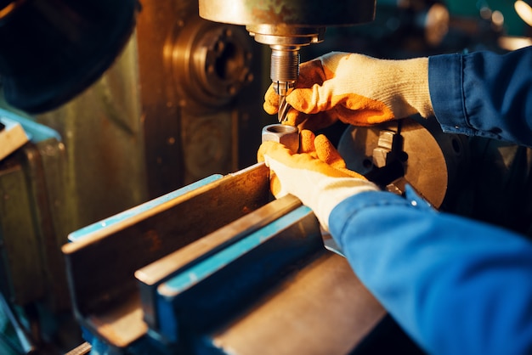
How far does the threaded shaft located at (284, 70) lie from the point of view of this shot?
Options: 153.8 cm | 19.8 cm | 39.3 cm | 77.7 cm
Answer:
77.7 cm
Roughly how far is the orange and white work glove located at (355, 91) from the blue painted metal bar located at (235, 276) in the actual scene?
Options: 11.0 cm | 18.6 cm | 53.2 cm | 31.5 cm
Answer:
31.5 cm
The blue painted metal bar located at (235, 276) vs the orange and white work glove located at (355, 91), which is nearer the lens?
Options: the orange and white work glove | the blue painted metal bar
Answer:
the blue painted metal bar
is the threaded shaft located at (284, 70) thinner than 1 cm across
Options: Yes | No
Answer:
No
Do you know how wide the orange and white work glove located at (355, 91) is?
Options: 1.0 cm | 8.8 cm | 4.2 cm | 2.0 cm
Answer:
8.8 cm
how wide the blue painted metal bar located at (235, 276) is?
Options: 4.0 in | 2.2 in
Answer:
2.2 in
